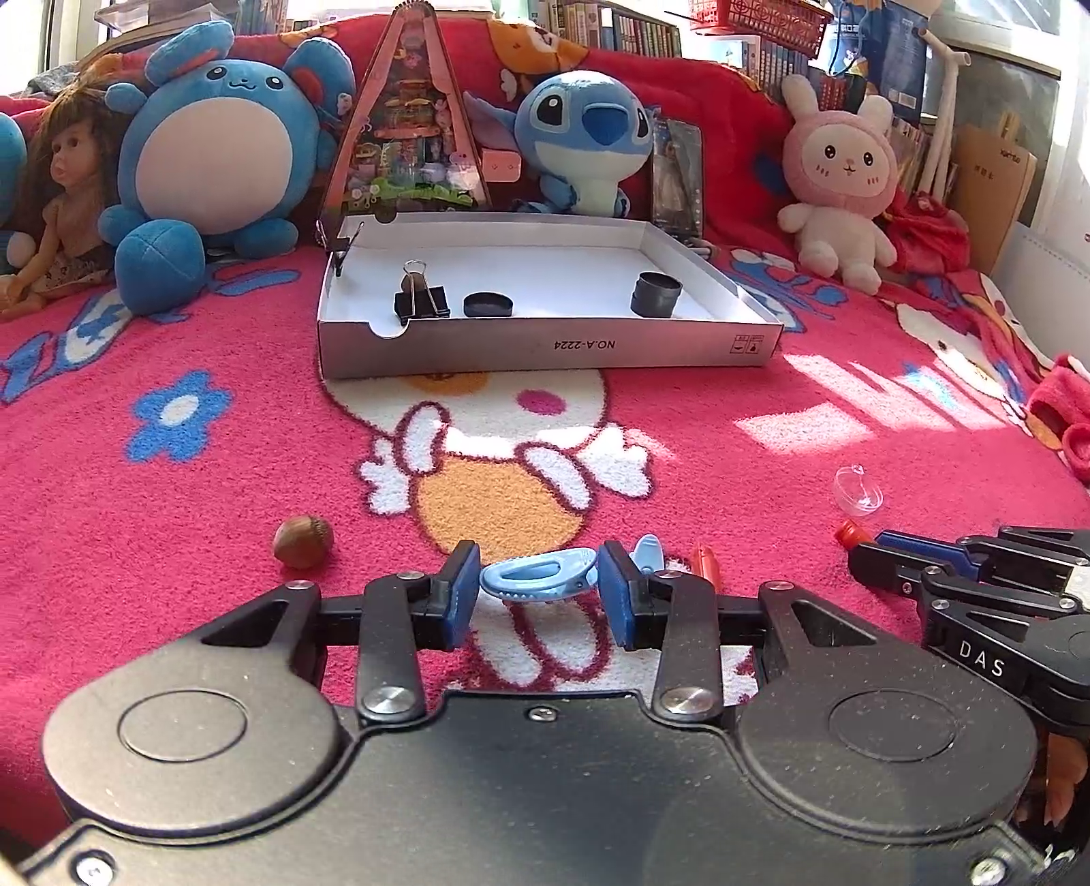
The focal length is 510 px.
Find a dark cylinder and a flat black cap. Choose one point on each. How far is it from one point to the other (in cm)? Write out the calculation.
Dark cylinder: at (656, 294), depth ≈ 36.1 cm
Flat black cap: at (488, 305), depth ≈ 33.8 cm
Gap in the image plane ≈ 12.2 cm
Depth gap = 36.1 - 33.8 = 2.3 cm
Distance = √(gap in the image plane² + depth gap²) = √(12.2² + 2.3²) = 12.4 cm
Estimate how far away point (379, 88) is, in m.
0.37
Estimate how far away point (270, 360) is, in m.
0.27
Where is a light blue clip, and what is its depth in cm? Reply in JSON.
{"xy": [539, 576], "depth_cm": 14.9}
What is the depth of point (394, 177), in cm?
43.8
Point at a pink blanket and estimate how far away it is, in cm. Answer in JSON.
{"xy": [205, 491], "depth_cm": 18.8}
